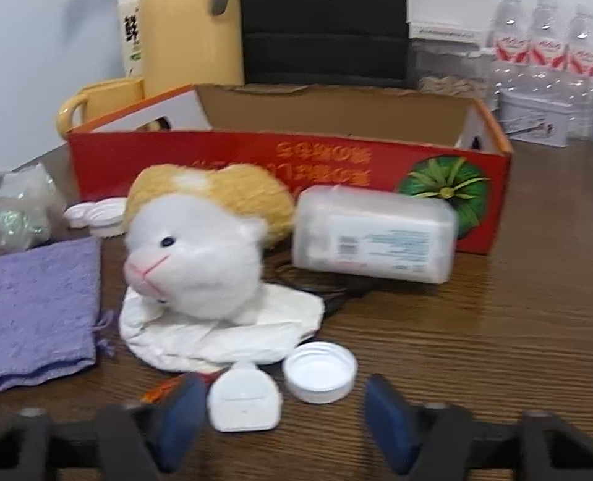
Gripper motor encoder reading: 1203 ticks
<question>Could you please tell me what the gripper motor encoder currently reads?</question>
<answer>The gripper motor encoder reads 1203 ticks.</answer>
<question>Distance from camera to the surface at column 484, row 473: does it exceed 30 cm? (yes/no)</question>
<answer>no</answer>
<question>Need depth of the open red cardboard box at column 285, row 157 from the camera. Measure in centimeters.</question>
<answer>29</answer>
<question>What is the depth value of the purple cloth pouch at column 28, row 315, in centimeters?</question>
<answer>22</answer>
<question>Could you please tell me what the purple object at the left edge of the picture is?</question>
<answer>It appears to be a purple cloth pouch with a drawstring.</answer>
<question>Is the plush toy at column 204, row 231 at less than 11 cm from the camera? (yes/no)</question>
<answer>no</answer>
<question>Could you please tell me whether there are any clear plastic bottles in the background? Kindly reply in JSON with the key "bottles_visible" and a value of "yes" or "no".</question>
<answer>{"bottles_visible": "yes"}</answer>
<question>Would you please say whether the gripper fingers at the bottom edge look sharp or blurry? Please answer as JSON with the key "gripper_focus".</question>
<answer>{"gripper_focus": "blurry"}</answer>
